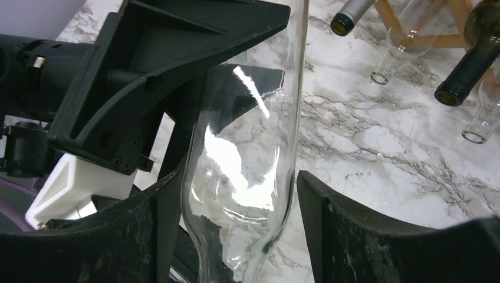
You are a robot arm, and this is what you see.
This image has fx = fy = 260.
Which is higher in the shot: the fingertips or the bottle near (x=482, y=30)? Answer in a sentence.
In the shot, the bottle near (x=482, y=30) appears higher than the fingertips.
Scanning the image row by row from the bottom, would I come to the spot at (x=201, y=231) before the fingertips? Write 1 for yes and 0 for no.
1.
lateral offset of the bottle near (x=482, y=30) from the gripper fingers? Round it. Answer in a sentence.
To line the gripper up with the bottle near (x=482, y=30), it needs to move 11 inches to the right.
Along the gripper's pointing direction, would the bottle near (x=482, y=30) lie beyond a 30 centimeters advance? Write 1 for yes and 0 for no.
0
